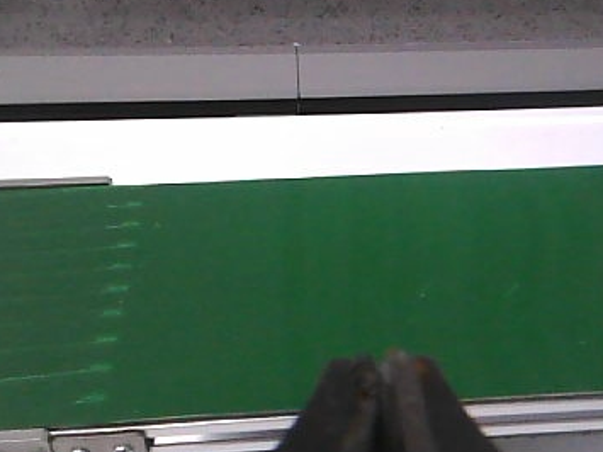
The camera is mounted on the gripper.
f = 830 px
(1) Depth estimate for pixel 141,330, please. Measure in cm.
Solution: Pixel 141,330 sits about 35.7 cm away.
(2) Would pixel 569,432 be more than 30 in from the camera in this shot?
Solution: Nope
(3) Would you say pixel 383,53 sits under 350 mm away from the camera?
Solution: Nope
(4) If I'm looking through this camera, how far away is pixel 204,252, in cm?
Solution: 39.4 cm.
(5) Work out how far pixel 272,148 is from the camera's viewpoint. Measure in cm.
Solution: Pixel 272,148 sits about 57.4 cm away.
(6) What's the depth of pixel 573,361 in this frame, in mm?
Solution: Depth: 333 mm.
